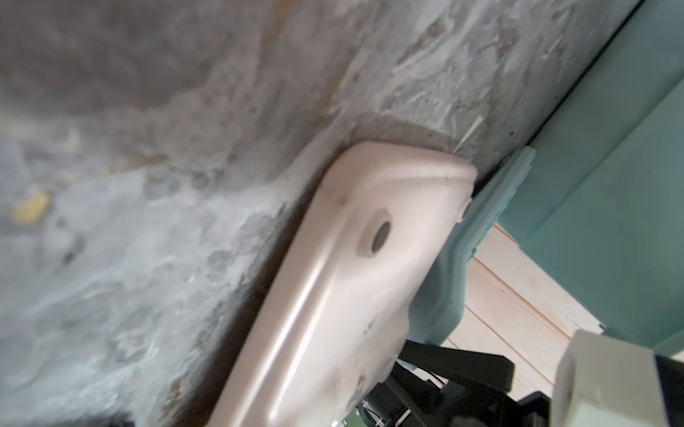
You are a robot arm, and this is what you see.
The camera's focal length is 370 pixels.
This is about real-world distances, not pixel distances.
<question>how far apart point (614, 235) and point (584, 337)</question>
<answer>0.16 m.</answer>
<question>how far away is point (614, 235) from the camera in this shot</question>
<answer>0.26 m.</answer>
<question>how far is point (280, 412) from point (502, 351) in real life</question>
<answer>0.69 m.</answer>
